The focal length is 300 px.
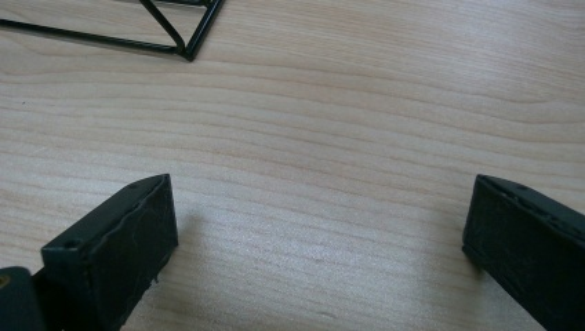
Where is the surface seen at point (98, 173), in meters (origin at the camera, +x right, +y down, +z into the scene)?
(-0.069, 0.003, 0.107)

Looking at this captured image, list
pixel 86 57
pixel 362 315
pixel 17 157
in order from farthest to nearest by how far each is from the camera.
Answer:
pixel 86 57
pixel 17 157
pixel 362 315

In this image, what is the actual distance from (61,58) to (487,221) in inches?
6.87

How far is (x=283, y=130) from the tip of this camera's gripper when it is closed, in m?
0.023

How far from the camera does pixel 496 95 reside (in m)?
0.121

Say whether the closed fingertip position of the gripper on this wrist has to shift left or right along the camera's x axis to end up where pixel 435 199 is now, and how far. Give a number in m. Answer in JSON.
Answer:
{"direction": "right", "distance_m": 0.040}

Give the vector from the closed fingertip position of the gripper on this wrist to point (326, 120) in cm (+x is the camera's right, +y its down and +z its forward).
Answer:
(0.4, -2.4, 0.4)

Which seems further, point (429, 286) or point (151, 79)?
point (151, 79)

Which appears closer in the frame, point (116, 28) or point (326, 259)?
point (326, 259)

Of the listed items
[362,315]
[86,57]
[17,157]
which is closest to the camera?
[362,315]

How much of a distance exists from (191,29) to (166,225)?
10.2cm

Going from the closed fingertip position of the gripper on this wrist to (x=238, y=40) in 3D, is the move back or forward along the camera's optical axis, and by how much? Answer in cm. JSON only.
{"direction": "forward", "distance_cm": 2.4}

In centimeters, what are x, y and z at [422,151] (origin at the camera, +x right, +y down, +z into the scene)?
(4.8, -0.5, 11.0)

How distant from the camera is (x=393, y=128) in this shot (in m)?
0.114

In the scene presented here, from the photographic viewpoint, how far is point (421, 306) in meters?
0.086

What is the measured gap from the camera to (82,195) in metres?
0.103

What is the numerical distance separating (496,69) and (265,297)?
130 millimetres

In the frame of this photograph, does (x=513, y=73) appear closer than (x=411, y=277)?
No

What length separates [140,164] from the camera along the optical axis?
4.27 inches

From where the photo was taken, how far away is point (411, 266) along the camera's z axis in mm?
91

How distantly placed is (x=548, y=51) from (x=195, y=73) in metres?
0.155

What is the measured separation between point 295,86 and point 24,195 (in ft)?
0.348

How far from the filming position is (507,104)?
0.119 meters

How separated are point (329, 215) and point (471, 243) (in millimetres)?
42

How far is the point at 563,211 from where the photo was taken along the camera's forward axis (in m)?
0.062

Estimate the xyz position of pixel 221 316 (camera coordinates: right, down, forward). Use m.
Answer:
(-0.020, 0.044, 0.086)

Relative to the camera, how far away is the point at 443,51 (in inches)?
5.20
